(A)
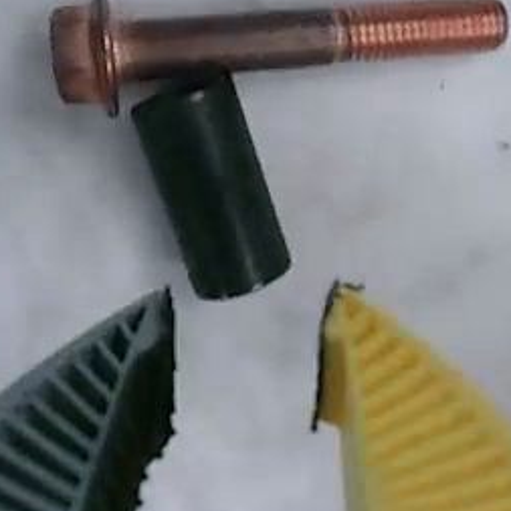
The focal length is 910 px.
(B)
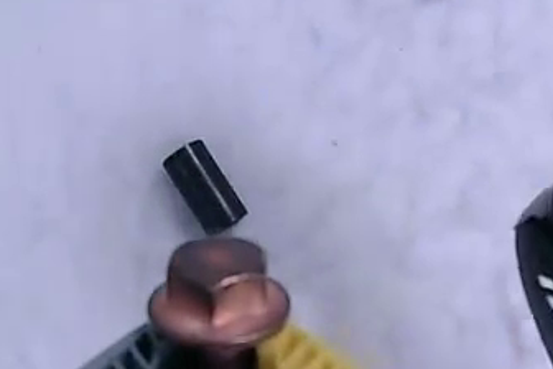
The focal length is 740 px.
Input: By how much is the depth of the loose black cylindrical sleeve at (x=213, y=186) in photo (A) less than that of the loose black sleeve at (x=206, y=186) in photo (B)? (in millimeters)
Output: 125
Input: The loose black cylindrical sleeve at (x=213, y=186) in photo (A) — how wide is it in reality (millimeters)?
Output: 17
